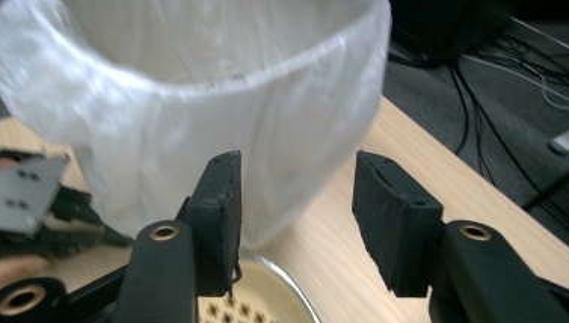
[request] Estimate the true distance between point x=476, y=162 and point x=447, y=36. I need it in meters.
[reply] roughly 0.631 meters
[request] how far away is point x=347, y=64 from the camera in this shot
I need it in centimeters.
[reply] Around 18.9 centimeters.
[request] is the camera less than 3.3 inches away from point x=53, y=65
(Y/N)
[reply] N.
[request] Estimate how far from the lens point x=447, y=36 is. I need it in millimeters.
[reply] Close to 1570 millimeters.
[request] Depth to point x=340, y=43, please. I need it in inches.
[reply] Maybe 7.0 inches.
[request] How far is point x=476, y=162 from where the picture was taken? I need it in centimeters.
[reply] 135.4 centimeters or so.
